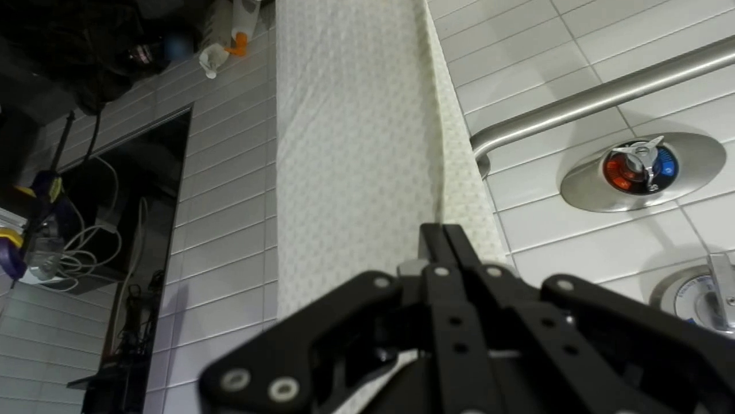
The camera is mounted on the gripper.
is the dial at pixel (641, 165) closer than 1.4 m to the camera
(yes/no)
Yes.
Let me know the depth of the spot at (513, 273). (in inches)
About 5.0 in.
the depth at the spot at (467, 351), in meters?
About 0.086 m.
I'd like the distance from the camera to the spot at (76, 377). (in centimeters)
About 163.7 cm.
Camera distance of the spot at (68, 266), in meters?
About 1.618 m.
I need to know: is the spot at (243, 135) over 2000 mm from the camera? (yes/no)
No.
